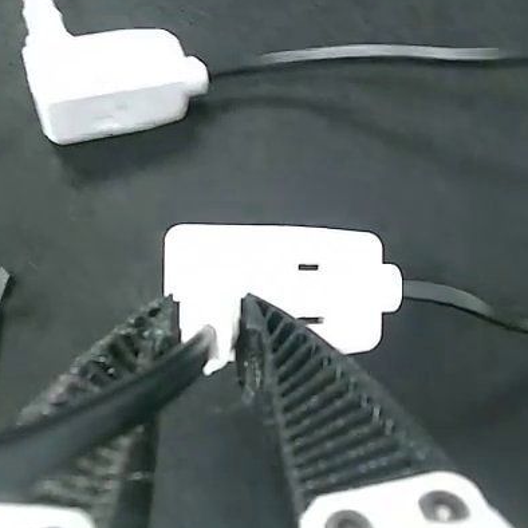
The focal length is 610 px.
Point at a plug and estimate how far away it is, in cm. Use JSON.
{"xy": [115, 82], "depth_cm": 19.7}
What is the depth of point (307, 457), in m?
0.087
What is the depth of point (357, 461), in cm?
8.6
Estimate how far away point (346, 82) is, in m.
0.239
